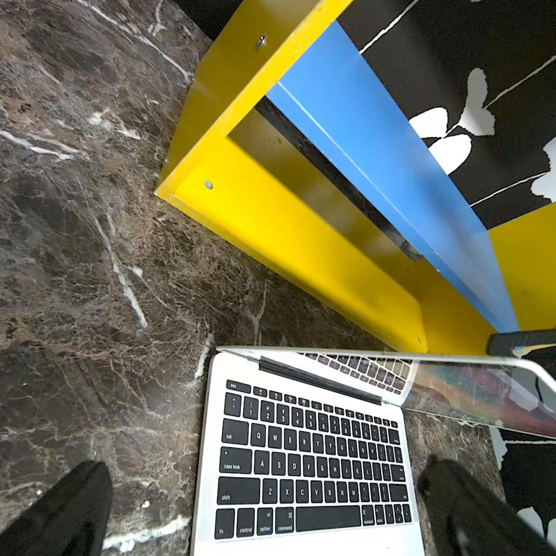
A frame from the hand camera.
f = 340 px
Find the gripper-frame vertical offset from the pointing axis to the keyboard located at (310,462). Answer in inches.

down 7.5 inches

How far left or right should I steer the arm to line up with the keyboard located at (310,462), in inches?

right 1.6 inches

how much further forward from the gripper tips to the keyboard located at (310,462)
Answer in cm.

approx. 14.7 centimeters

